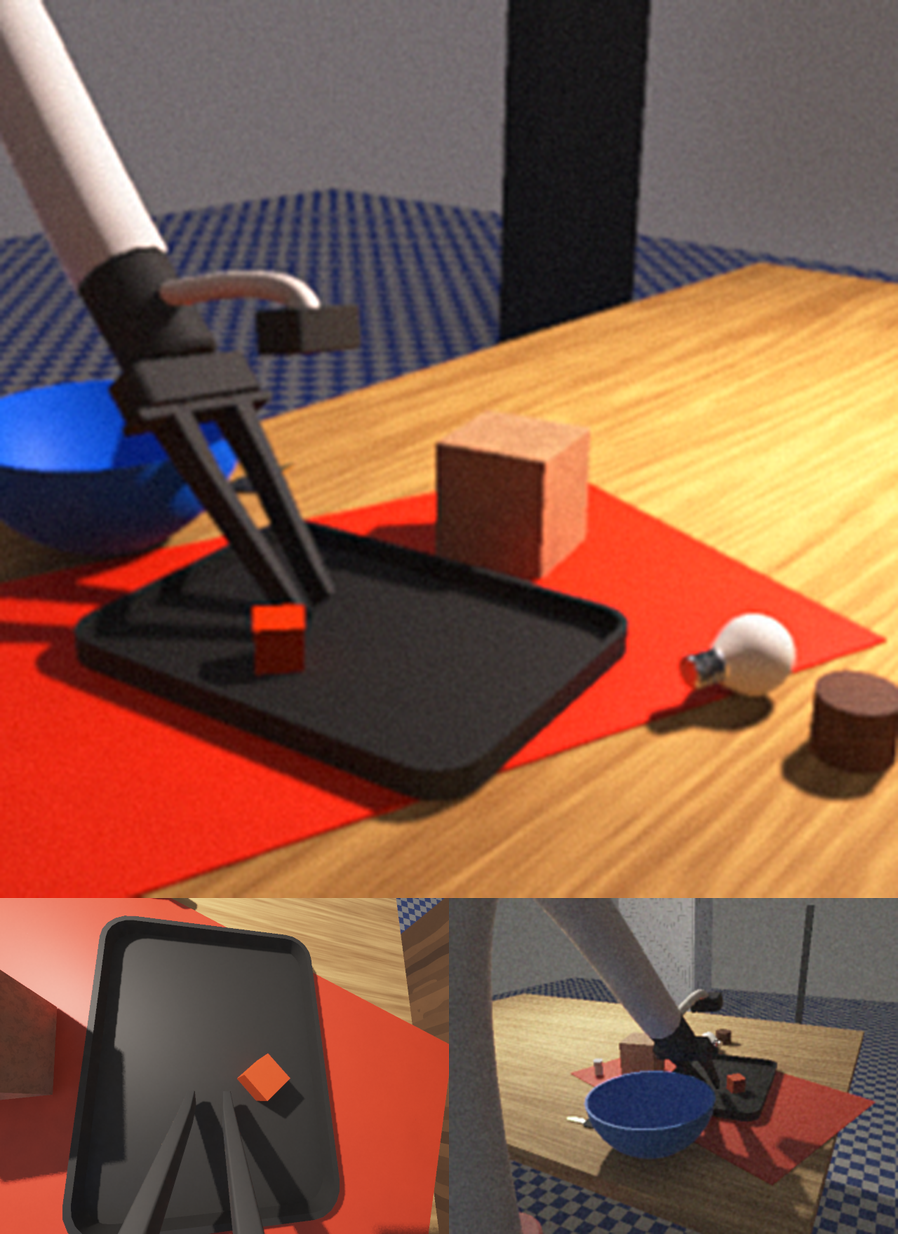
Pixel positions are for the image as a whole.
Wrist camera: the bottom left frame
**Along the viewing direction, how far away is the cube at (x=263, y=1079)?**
0.126 meters

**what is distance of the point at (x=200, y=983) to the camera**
0.161 meters

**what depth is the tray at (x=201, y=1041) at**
0.150 meters

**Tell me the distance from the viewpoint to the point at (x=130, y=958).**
0.155 meters

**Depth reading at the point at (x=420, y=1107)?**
0.173 meters

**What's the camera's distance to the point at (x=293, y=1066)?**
0.158 meters

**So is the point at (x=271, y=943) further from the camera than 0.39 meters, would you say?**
nope

